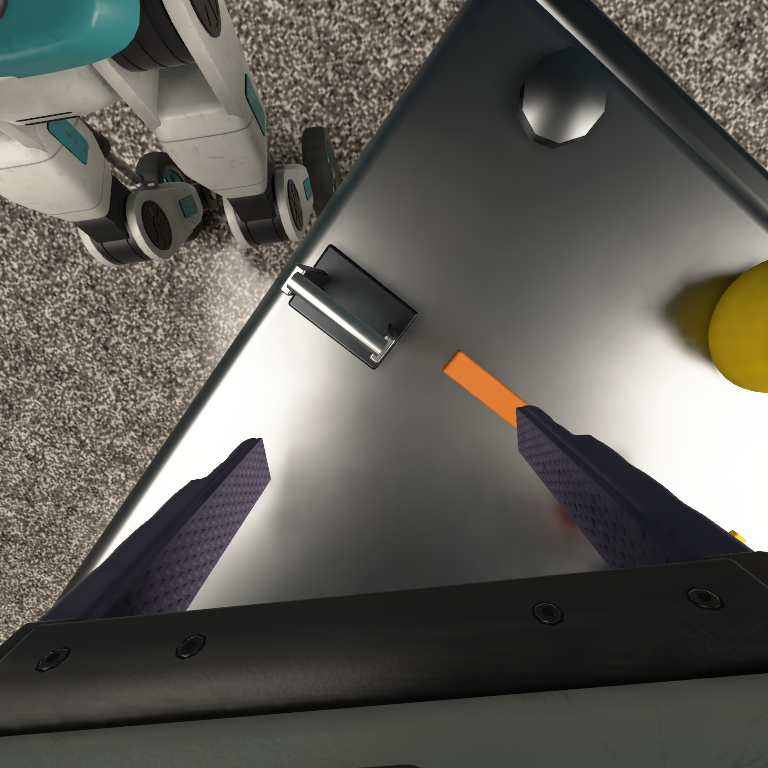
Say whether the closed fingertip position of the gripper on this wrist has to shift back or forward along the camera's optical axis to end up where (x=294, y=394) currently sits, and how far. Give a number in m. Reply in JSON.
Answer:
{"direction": "forward", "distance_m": 0.144}

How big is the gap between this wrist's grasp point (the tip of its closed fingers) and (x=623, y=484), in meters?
0.112

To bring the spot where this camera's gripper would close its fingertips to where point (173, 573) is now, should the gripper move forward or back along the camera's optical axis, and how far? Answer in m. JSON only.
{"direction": "back", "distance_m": 0.085}

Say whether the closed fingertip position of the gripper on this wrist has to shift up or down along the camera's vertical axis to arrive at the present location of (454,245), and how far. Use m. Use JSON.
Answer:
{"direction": "up", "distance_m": 0.141}

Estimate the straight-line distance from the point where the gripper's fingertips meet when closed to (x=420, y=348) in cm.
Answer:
14.7

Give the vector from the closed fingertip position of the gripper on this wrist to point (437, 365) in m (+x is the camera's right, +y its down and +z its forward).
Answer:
(0.042, -0.047, 0.134)

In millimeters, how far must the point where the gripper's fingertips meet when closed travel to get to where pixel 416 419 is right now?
148

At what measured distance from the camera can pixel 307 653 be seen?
62 mm

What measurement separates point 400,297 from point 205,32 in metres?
0.346

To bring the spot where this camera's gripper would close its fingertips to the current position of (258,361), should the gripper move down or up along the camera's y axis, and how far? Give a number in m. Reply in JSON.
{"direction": "up", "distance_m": 0.050}

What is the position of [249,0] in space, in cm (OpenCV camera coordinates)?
(-33.8, -96.4, 100.6)

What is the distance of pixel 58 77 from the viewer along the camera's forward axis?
0.374 metres

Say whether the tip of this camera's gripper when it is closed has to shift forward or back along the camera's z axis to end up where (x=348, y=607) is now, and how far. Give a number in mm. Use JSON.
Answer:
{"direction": "back", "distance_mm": 136}

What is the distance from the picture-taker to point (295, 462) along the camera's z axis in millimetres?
365

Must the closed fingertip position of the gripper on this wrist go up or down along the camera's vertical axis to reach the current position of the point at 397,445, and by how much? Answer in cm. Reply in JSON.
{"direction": "down", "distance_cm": 2.4}

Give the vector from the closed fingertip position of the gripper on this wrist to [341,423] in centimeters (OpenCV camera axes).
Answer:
(-4.1, 0.4, 14.9)

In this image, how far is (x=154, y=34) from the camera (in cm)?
38.0

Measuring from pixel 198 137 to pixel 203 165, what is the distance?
4.2cm

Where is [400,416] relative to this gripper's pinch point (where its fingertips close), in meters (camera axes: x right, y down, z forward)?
(0.011, -0.002, 0.145)

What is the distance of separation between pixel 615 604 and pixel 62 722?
8.4cm
